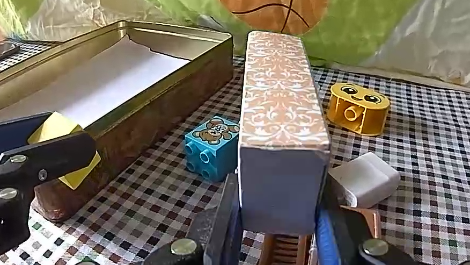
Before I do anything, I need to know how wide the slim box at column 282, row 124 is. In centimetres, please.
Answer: about 2.4 cm
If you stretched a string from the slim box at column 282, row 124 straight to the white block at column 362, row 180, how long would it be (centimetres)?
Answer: about 15.1 cm
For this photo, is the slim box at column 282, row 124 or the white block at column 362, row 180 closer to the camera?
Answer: the slim box
